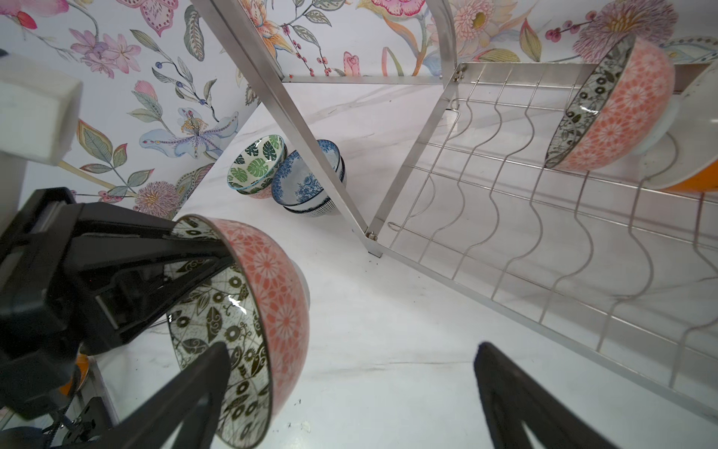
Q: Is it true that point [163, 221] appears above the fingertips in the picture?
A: yes
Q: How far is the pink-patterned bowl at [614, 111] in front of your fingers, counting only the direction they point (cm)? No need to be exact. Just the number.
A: 15
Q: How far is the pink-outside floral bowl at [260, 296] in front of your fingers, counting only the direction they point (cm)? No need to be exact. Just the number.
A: 2
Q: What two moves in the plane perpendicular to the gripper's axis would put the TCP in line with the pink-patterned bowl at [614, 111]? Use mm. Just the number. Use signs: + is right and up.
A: [+210, +68]
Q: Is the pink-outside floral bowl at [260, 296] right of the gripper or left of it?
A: left
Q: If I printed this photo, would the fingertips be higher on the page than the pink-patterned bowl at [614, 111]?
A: no
